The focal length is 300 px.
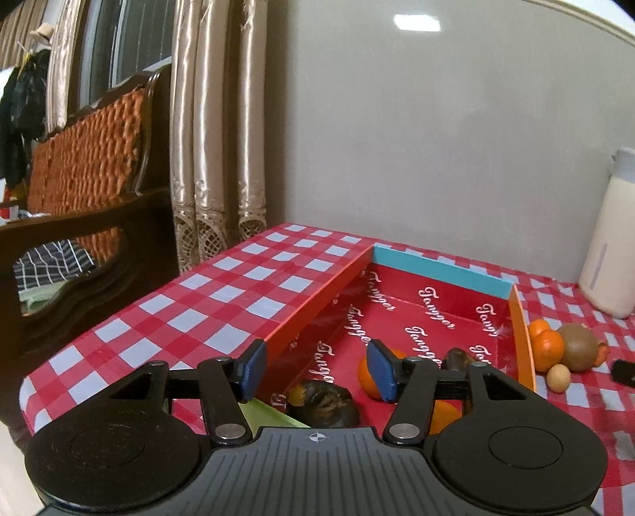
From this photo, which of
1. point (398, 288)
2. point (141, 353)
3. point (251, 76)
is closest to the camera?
point (141, 353)

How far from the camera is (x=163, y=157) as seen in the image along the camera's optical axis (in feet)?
1.955

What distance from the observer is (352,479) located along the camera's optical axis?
4.7cm

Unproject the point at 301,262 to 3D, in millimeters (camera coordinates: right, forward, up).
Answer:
(-22, 417, 15)

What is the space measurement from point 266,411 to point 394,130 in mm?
511

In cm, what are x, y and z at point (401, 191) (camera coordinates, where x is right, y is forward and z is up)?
(15.7, 52.3, 15.4)

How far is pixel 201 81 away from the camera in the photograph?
43.7cm

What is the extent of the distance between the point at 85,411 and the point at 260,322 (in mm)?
232

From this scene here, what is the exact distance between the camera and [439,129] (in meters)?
0.447

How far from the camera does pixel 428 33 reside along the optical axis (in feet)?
1.224

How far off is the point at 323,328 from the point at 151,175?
1.946 ft

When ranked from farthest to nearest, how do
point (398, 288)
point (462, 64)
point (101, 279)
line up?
point (101, 279) > point (462, 64) > point (398, 288)

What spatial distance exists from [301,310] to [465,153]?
0.430 m

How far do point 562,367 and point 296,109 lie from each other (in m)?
0.616

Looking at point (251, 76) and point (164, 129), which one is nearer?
point (251, 76)

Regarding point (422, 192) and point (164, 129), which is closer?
point (422, 192)

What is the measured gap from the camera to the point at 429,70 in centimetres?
40.8

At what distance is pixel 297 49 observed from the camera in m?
0.488

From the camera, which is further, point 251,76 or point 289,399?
point 251,76

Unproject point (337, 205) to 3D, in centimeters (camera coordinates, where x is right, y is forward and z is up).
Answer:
(4.2, 59.2, 13.9)

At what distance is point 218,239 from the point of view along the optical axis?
0.562 m

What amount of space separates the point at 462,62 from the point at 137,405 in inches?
23.36

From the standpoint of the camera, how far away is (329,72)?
1.594 ft
